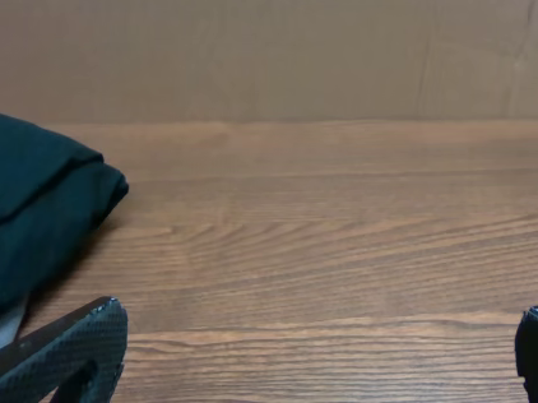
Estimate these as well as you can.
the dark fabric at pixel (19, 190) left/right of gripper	left
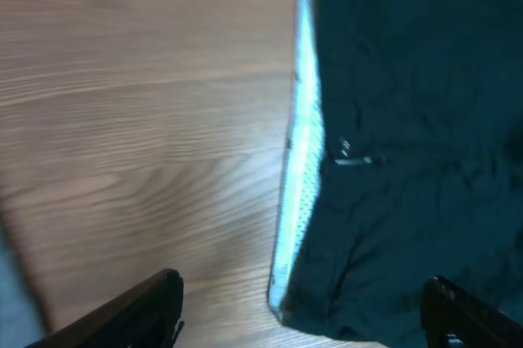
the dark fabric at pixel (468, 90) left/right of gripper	right
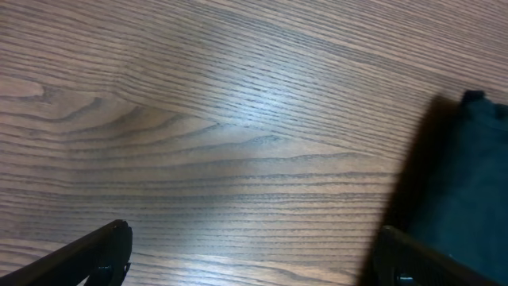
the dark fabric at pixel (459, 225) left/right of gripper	right
